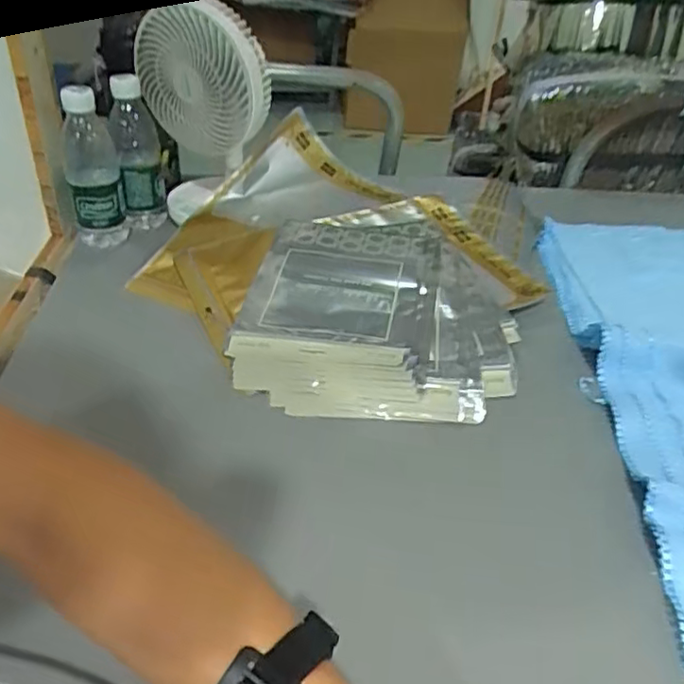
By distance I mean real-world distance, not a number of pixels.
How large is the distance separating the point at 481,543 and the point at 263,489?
0.194 meters

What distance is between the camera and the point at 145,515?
1.016 ft

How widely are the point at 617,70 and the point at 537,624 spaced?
3.178ft

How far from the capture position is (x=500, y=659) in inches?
21.35

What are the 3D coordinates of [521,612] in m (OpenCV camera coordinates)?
(0.154, 0.231, 0.535)

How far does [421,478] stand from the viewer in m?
0.538

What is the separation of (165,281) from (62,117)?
214 millimetres

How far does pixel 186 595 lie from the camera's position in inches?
11.62

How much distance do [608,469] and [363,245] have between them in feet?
1.211

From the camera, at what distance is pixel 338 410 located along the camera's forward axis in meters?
0.549

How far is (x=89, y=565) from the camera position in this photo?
289 millimetres

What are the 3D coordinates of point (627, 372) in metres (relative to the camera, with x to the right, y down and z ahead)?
(0.275, 0.030, 0.604)

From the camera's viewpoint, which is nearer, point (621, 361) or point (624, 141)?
point (621, 361)

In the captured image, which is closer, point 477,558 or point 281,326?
point 477,558

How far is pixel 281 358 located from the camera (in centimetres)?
58.0

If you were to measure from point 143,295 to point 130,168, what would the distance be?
0.172 m

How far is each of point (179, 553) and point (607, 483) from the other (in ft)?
1.212

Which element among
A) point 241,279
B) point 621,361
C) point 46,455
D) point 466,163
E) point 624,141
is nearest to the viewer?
point 46,455

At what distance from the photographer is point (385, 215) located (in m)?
0.799

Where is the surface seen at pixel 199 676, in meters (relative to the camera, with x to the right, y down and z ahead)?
(-0.065, 0.153, 0.286)

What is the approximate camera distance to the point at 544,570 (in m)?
0.529

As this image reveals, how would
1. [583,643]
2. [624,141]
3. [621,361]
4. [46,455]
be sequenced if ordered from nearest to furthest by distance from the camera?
1. [46,455]
2. [583,643]
3. [621,361]
4. [624,141]

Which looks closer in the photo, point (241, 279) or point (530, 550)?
point (530, 550)
